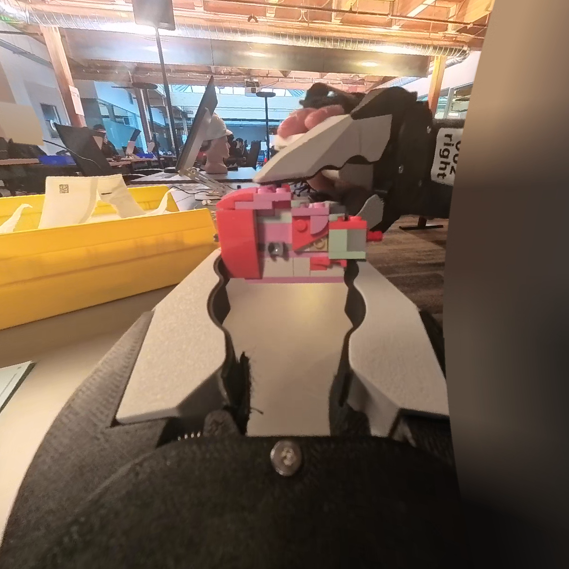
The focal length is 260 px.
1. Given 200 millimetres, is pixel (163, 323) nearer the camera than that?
Yep
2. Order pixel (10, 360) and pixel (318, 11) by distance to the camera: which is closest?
Pixel (10, 360) is closer.
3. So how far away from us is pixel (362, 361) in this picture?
Looks like 74 millimetres.
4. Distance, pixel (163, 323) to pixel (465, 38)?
The distance is about 7404 millimetres.
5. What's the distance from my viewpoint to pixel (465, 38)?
About 4723 millimetres from the camera.
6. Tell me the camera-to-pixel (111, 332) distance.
I'd say 280 millimetres.
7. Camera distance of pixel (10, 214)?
I'd estimate 388 millimetres.
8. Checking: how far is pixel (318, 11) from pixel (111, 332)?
Close to 6653 millimetres.
